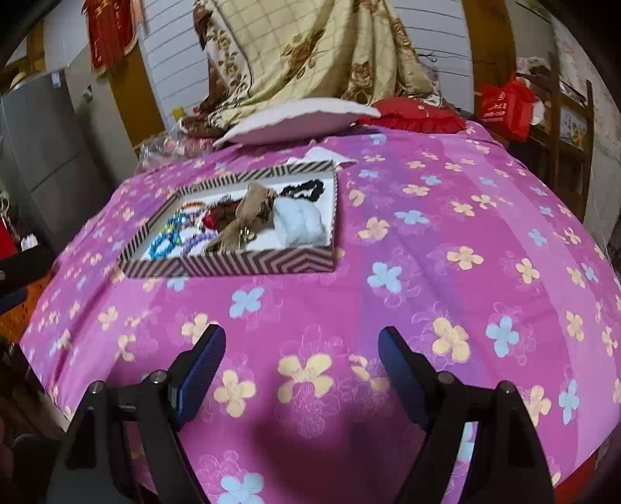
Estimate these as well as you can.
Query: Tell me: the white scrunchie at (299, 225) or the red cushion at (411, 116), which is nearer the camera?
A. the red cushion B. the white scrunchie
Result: B
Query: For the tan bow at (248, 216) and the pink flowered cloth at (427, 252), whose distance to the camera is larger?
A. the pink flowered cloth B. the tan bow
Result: B
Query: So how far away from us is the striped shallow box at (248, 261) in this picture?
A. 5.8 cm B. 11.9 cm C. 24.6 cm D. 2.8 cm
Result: C
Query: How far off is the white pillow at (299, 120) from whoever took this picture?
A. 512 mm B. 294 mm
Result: A
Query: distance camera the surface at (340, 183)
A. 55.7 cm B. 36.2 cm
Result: B
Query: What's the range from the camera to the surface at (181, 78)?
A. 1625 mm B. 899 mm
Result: B
